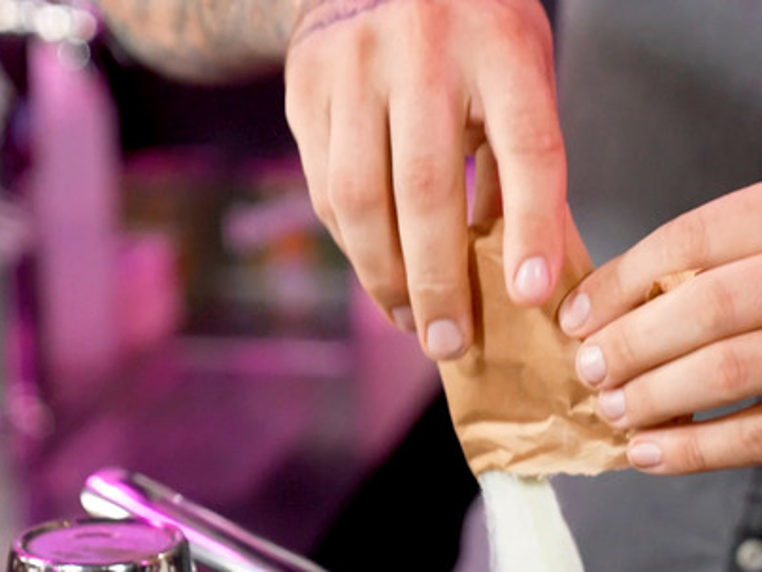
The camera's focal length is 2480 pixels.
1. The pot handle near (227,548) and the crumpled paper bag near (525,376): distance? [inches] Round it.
About 5 inches.
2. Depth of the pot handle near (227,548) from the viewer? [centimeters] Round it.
About 83 centimeters.
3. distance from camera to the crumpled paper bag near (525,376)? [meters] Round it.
About 0.82 meters.
